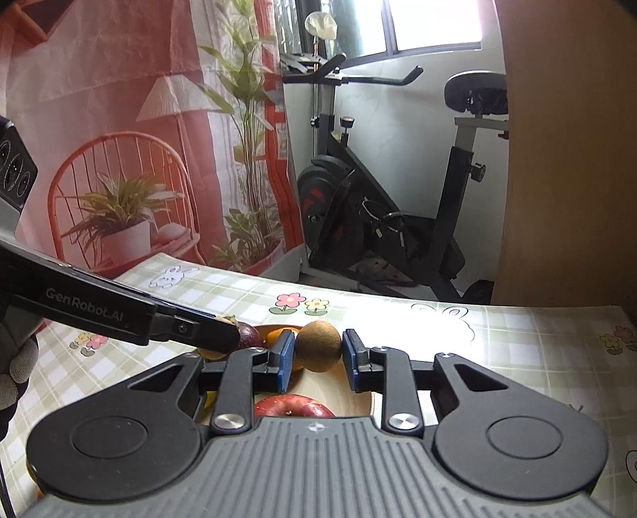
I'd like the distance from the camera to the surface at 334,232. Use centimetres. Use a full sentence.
The picture puts the surface at 334,232 at a depth of 124.5 centimeters.
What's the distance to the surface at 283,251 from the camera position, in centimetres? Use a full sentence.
In camera coordinates, the surface at 283,251 has a depth of 119.4 centimeters.
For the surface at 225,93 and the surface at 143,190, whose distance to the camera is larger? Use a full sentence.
Of the surface at 225,93 and the surface at 143,190, the one sitting further away is the surface at 225,93.
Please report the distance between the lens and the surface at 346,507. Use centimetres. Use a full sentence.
The camera is separated from the surface at 346,507 by 3.4 centimeters.
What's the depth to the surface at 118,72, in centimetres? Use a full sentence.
The distance between the lens and the surface at 118,72 is 51.8 centimeters.
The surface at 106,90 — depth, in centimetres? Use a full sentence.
The surface at 106,90 has a depth from the camera of 51.3 centimeters.
